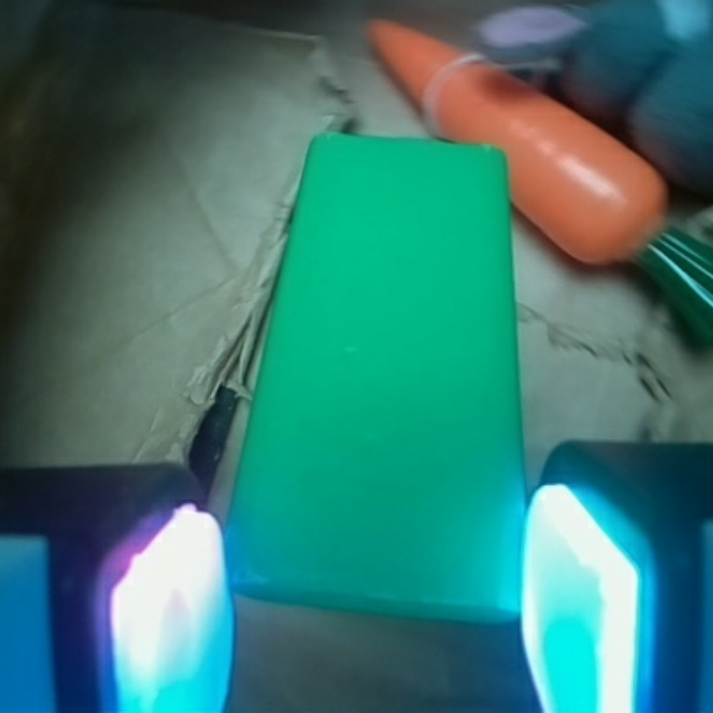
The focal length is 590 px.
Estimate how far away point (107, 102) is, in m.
0.181
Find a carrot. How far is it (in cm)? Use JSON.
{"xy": [582, 187], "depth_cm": 13.8}
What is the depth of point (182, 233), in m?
0.171
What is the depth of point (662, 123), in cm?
12.7
